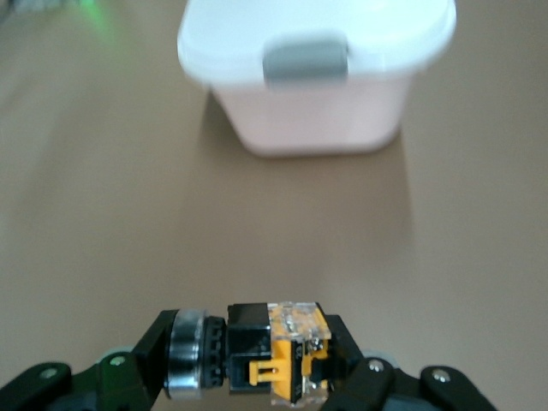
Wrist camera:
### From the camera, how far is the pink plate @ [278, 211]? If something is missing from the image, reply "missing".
missing

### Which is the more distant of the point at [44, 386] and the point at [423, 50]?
the point at [423, 50]

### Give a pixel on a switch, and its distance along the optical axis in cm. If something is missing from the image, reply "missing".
[256, 349], 12.5cm

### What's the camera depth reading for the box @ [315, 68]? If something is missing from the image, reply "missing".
25.2cm

